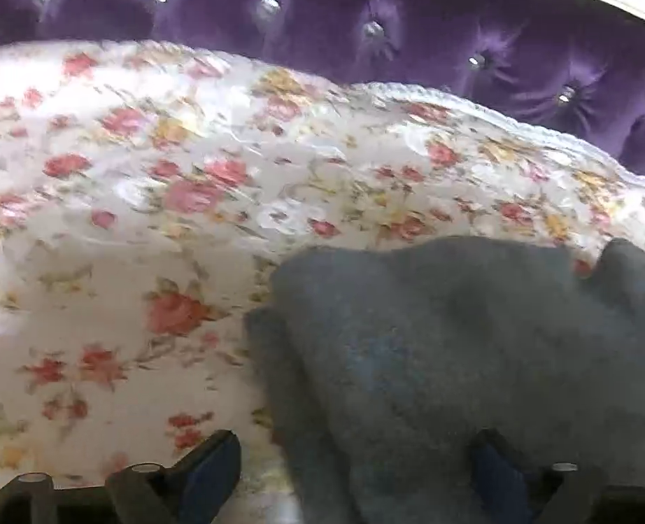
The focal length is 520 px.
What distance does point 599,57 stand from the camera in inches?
15.89

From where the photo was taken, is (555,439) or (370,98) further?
(370,98)

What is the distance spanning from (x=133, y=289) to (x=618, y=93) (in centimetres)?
45.5

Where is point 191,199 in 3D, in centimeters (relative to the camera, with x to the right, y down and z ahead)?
(-5.8, -2.9, 22.7)

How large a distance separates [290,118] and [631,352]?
0.218 meters

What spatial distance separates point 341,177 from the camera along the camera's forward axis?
0.273 metres

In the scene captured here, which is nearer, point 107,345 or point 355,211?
point 107,345

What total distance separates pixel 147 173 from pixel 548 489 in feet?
0.696

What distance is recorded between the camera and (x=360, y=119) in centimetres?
31.3

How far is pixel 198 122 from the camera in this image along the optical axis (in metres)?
0.278

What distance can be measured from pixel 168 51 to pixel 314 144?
12.0 centimetres

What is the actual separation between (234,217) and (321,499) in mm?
132

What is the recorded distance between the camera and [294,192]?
0.251m

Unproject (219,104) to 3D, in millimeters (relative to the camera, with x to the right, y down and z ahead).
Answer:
(-60, -91, 287)

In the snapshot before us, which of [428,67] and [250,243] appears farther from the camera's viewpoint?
[428,67]

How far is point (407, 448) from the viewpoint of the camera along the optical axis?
0.123 meters

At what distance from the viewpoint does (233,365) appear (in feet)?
0.534

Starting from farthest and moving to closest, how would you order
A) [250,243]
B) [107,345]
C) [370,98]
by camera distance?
1. [370,98]
2. [250,243]
3. [107,345]

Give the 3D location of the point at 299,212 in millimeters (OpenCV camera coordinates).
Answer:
(-11, -23, 240)

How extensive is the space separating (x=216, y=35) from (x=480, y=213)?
249 millimetres

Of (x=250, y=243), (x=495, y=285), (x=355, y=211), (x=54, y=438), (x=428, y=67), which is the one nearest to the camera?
(x=54, y=438)

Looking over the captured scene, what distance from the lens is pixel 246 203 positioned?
23.5cm

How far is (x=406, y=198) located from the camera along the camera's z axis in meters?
0.274
